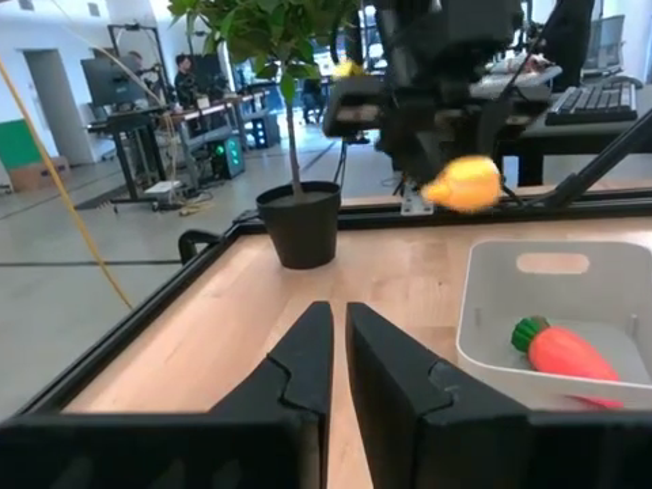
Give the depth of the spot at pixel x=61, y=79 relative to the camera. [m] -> Maybe 5.225m.
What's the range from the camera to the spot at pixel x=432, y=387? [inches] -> Roughly 2.6in from the viewpoint.
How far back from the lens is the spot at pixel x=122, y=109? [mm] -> 3800mm.
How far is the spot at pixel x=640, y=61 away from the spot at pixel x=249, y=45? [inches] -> Best guess: 180.5in.
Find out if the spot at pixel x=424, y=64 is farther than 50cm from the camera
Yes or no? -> no
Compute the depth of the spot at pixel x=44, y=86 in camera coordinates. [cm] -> Roughly 521.5cm.
